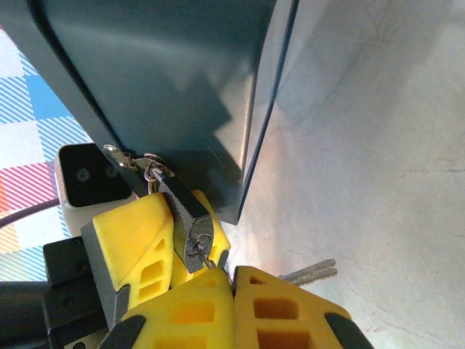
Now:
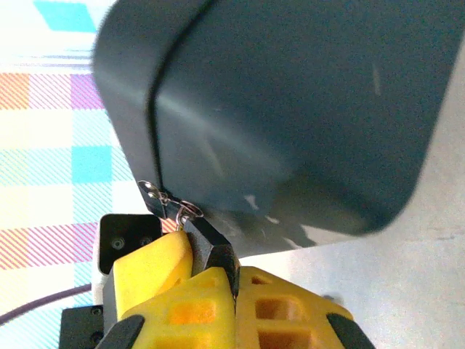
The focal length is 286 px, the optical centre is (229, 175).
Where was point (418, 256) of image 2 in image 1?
[422, 187]
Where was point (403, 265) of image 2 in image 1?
[404, 196]
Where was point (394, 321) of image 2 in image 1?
[388, 249]
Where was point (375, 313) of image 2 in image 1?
[368, 240]
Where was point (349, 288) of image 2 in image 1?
[340, 215]
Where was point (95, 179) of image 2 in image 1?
[60, 112]
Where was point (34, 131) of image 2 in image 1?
out of view
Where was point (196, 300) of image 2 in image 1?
moved
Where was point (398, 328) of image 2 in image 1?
[391, 255]
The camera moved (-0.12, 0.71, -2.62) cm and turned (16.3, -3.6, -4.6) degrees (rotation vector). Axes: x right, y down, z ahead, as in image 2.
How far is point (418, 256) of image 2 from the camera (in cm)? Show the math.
Match in image 1: (422, 187)
Lens distortion: small
Corrected for the turn = (422, 187) rotated by (-16.3, 3.6, 4.6) degrees = (458, 293)
Disparity in x = 458 - 418 = 40 px
Pixels from centre = 458 - 229 = 229 px
Depth = (focal length × move right - pixels from centre × move ahead) / disparity = (286 × (-0.12) - 229 × (-2.62)) / 40 = (-34.32 - (-599.98)) / 40 = 565.66 / 40 = 14.1 cm
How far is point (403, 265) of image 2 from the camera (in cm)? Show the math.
Match in image 1: (404, 196)
Lens distortion: small
Corrected for the turn = (404, 196) rotated by (-16.3, 3.6, 4.6) degrees = (438, 302)
Disparity in y = 302 - 265 = 37 px
Pixels from centre = 302 - 175 = 127 px
Depth = (focal length × move down - pixels from centre × move ahead) / disparity = (286 × 0.71 - 127 × (-2.62)) / 37 = (203.06 - (-332.74)) / 37 = 535.8 / 37 = 14.5 cm
